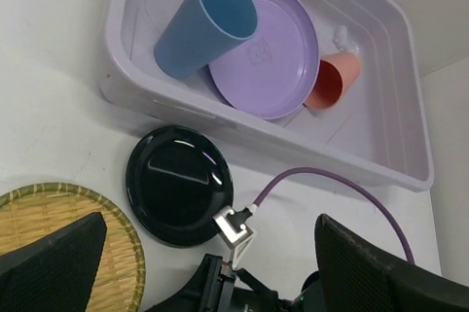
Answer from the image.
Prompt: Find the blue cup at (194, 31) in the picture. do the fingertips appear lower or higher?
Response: In the picture, the fingertips appear lower than the blue cup at (194, 31).

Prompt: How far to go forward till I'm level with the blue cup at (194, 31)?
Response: Only counting the approach direction, the blue cup at (194, 31) is forward of the fingertip plane by 31.4 centimeters.

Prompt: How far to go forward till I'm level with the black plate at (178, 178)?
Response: Only counting the approach direction, the black plate at (178, 178) is forward of the fingertip plane by 21.7 centimeters.

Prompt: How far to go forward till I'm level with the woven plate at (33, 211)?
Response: Only counting the approach direction, the woven plate at (33, 211) is forward of the fingertip plane by 12.3 centimeters.

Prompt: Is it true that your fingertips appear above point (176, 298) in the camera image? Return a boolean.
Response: True.

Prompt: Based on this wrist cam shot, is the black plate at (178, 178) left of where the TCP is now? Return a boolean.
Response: True

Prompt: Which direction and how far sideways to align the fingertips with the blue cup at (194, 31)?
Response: The left-right offset of the blue cup at (194, 31) with respect to the end effector is 2.9 centimeters to the left.

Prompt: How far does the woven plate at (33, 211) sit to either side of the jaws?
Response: Centering the tool tip on the woven plate at (33, 211) calls for a sideways translation of 17.7 centimeters to the left.

